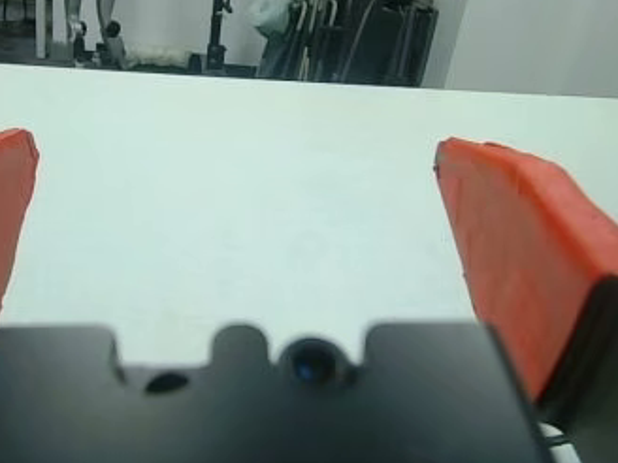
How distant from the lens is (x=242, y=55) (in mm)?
3768

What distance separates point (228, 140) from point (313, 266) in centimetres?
22.3

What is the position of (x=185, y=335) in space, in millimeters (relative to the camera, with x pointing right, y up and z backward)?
(-52, -44, -239)

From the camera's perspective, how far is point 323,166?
474mm

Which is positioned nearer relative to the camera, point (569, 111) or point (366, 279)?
point (366, 279)

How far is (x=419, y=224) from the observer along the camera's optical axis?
0.392 m

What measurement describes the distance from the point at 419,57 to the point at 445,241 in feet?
10.465

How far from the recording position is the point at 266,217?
14.21 inches

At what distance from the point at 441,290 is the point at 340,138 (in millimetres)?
280

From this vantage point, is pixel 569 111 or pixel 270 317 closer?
pixel 270 317

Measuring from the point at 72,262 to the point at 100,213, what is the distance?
61 millimetres

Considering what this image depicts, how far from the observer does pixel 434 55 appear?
3295 mm

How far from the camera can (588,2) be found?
10.408 feet

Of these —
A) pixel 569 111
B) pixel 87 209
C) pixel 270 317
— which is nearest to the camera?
pixel 270 317

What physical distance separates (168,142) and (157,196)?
11.9cm

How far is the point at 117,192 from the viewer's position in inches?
14.12

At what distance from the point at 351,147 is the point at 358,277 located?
249 millimetres

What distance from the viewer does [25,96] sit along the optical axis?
524 millimetres

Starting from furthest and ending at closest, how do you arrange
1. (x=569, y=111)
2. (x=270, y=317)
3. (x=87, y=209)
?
(x=569, y=111) > (x=87, y=209) > (x=270, y=317)

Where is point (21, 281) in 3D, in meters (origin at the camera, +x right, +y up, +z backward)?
(-0.133, -0.024, -0.251)

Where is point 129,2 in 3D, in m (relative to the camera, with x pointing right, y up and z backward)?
(-1.134, 1.452, -3.417)

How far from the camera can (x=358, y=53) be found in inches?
122.45
